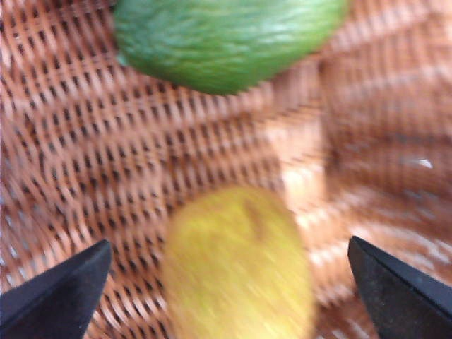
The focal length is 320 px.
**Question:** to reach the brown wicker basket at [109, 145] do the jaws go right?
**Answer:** Nope.

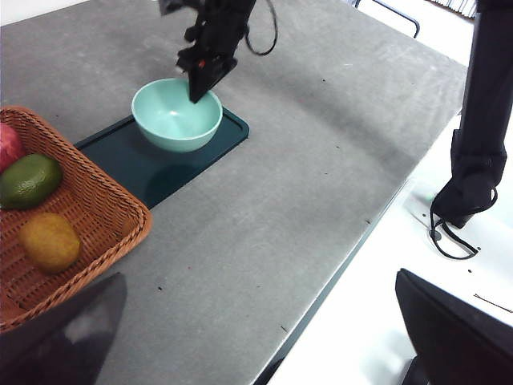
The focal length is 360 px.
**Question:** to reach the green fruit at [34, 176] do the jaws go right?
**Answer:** Nope.

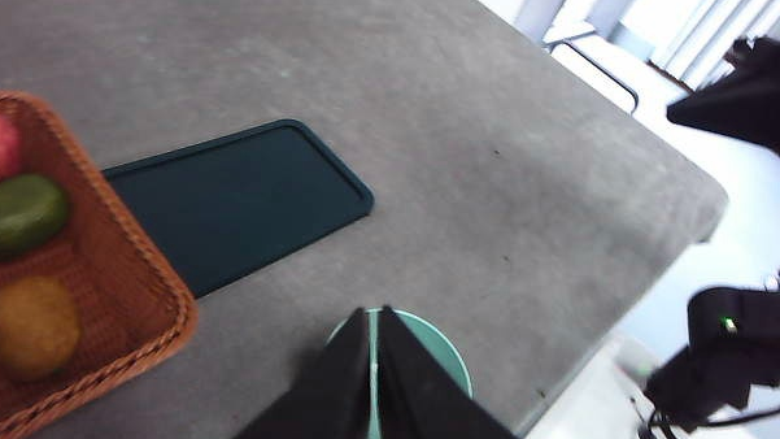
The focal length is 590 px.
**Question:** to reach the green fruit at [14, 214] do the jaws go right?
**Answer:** Nope.

